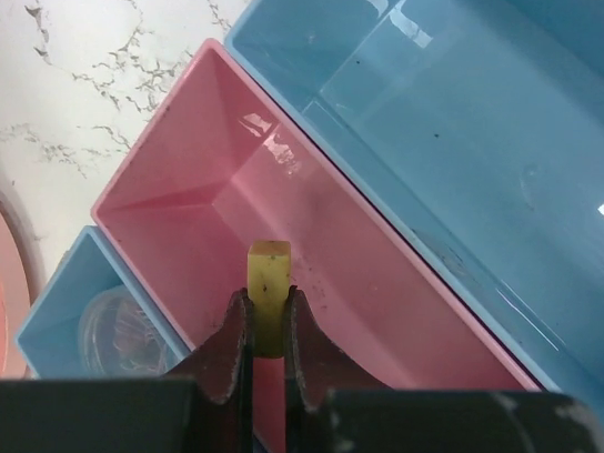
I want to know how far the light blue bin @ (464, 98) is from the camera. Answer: ~16.0 cm
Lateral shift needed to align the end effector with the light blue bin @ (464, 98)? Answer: right by 7.1 cm
